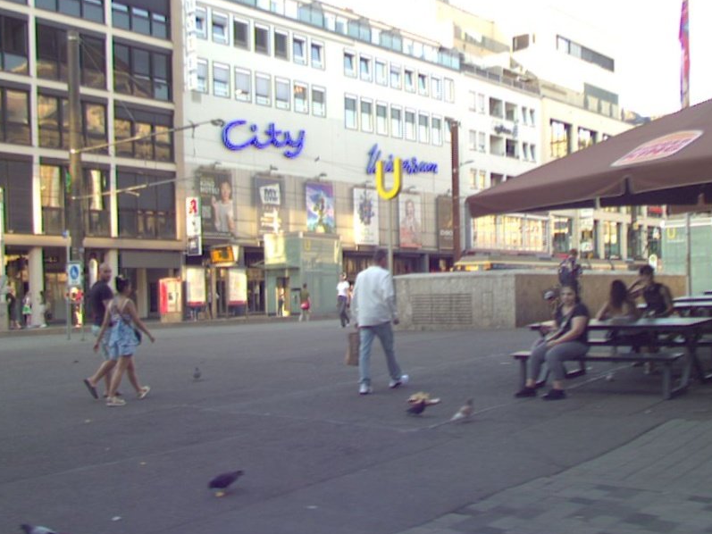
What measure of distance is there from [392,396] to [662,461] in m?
4.48

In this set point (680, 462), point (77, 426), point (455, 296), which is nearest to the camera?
point (680, 462)

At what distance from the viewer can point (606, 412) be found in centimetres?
933

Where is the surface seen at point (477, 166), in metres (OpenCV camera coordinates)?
(9.97, -8.03, 74.20)

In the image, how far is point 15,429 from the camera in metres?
9.47

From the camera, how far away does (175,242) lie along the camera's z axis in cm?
4971

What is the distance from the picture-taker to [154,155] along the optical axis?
1927 inches

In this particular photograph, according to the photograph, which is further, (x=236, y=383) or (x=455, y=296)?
(x=455, y=296)

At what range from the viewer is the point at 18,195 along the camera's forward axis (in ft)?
140

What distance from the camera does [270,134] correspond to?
182 feet

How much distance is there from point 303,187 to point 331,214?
295 centimetres

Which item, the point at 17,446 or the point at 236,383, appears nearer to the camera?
the point at 17,446

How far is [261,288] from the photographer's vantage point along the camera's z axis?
198 ft

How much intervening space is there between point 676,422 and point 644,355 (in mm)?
3190

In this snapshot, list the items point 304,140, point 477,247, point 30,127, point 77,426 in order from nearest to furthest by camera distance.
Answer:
point 77,426 < point 30,127 < point 304,140 < point 477,247

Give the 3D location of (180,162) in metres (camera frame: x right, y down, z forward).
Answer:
(-9.80, -5.69, 50.01)

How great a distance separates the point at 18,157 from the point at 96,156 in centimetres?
448

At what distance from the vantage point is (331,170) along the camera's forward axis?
2372 inches

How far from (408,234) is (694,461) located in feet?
195

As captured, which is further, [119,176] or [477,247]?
[477,247]

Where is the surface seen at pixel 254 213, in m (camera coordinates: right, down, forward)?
(-6.20, -3.13, 54.17)

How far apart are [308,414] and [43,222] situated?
3715cm

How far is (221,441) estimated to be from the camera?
8475 mm
